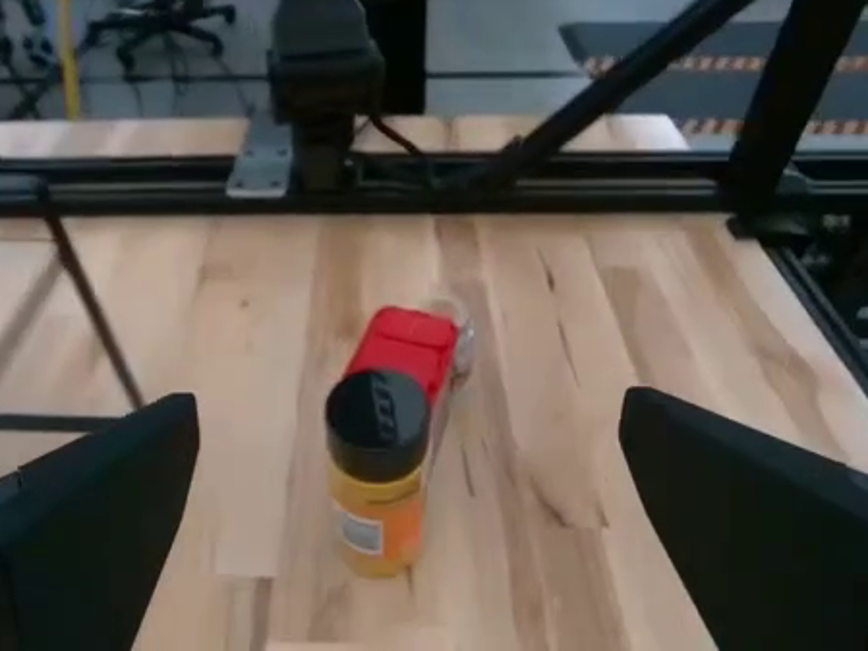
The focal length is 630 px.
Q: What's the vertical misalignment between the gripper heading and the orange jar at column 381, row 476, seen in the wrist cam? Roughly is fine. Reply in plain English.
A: Relative to where the jaws point in the wrist view, the orange jar at column 381, row 476 is 96 mm down.
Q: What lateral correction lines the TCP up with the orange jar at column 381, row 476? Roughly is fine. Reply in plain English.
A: The lateral shift required before the jaws line up with the orange jar at column 381, row 476 is 3 mm to the left.
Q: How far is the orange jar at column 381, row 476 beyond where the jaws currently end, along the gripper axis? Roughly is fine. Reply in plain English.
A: Looking down the gripper's axis, the fingertips are behind the orange jar at column 381, row 476 by 121 mm.
